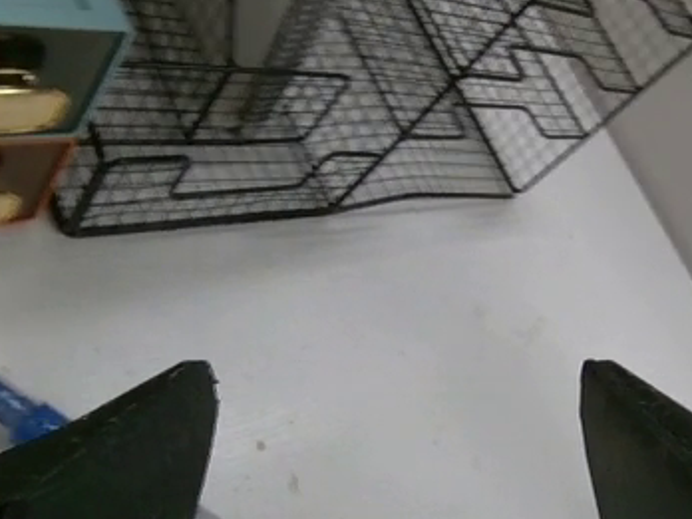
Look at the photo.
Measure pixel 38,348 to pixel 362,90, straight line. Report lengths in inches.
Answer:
13.6 in
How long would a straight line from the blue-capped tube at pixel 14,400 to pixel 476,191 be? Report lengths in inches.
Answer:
16.2 in
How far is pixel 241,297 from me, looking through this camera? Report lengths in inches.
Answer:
18.4 in
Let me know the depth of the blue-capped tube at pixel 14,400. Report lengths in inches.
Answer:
13.6 in
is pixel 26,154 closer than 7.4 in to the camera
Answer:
No
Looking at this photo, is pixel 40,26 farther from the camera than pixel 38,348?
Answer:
No
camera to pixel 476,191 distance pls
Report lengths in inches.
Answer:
25.5 in
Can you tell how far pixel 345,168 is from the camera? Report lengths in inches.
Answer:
22.6 in
